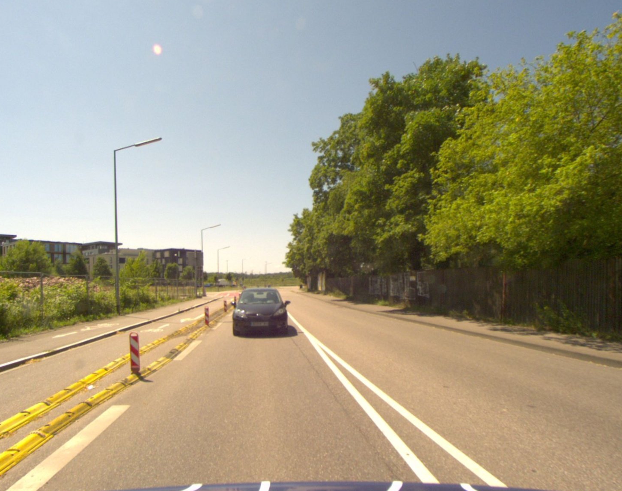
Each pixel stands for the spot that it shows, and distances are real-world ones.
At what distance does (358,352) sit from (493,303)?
8.09 metres

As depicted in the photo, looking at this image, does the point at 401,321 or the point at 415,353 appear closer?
the point at 415,353

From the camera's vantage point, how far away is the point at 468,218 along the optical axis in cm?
1262

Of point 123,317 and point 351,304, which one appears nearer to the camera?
point 123,317

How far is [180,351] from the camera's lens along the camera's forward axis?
9020 mm

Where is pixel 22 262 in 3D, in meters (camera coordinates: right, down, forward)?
(-43.66, 2.48, 54.15)

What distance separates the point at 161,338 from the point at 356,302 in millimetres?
19215

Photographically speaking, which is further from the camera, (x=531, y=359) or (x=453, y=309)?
(x=453, y=309)

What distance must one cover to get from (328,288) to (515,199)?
1470 inches

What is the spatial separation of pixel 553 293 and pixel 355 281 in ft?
72.5

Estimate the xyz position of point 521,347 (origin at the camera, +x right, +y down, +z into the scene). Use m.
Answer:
(5.20, 2.60, 10.24)

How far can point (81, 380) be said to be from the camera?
6481 millimetres

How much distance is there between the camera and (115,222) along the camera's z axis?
61.4 ft

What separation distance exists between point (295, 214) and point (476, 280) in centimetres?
4594

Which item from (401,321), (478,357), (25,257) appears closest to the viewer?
(478,357)

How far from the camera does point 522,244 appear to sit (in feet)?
39.3

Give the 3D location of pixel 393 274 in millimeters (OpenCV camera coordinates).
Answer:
(4958, 1893, 24809)

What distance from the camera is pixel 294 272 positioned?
64163 mm

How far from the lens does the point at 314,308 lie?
25.7m

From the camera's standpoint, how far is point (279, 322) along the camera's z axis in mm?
11093

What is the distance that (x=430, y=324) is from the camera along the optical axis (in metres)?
15.0

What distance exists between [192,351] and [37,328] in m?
6.65

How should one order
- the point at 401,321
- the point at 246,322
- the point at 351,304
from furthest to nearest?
the point at 351,304, the point at 401,321, the point at 246,322
